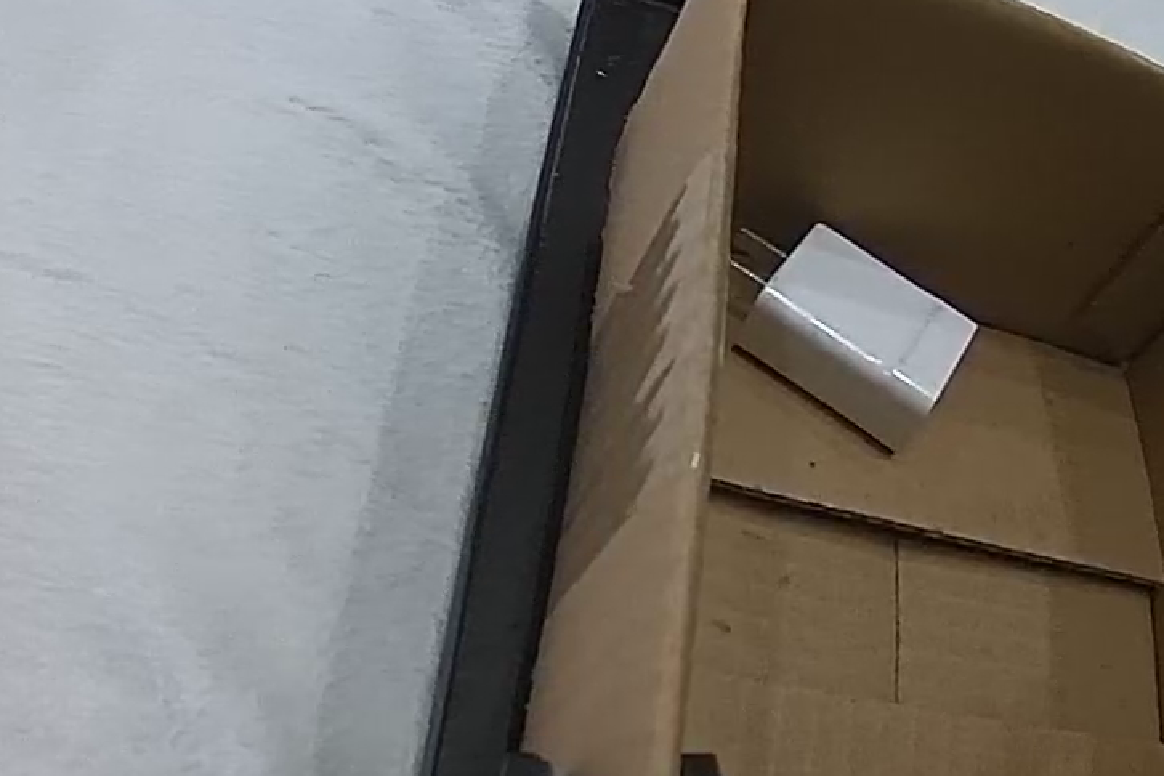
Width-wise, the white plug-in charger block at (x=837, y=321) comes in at 0.046 metres.
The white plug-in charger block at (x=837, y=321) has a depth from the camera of 0.263 metres.
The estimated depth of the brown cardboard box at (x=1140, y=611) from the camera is 0.278 metres.
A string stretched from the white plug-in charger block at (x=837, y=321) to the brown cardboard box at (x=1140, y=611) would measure 0.107 metres.
